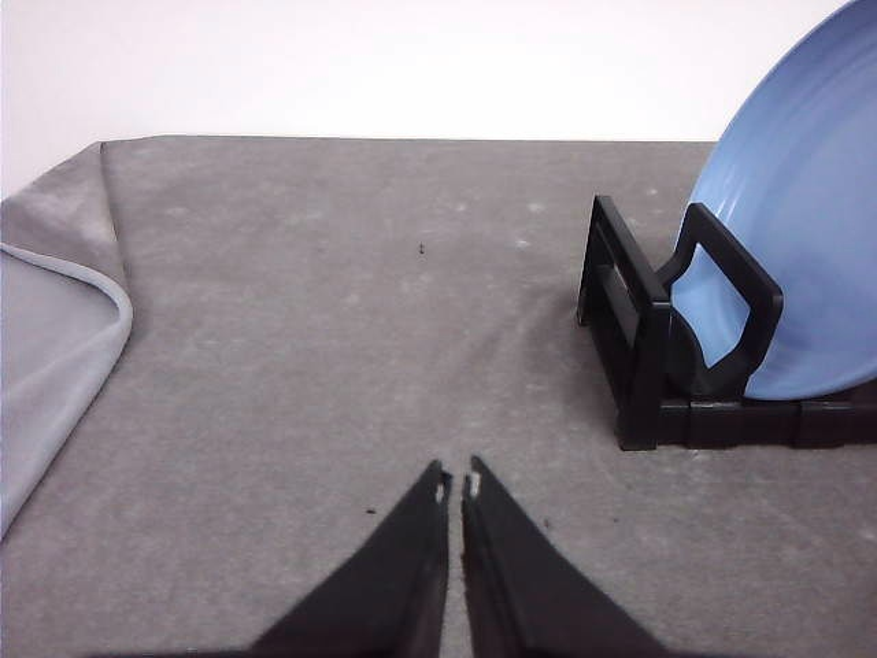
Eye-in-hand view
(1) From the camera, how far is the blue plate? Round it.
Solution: It's 13 inches away.
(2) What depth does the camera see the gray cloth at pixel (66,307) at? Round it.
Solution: I'd estimate 15 inches.
